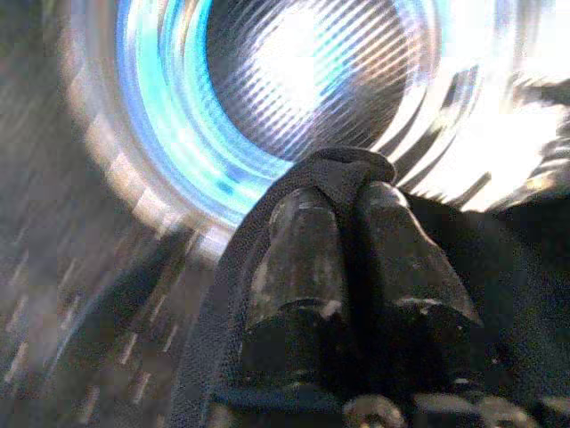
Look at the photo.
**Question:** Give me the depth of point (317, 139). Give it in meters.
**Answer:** I'd estimate 0.521 m.

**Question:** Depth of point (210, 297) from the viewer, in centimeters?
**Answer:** Estimated at 9.5 cm.

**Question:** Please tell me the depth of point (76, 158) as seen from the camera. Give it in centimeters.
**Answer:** Roughly 45.6 cm from the viewpoint.

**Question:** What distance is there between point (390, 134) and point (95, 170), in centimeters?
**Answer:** Around 39.6 cm.

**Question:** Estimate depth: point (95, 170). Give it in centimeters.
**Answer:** Around 46.6 cm.

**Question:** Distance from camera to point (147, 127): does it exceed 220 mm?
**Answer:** Yes.

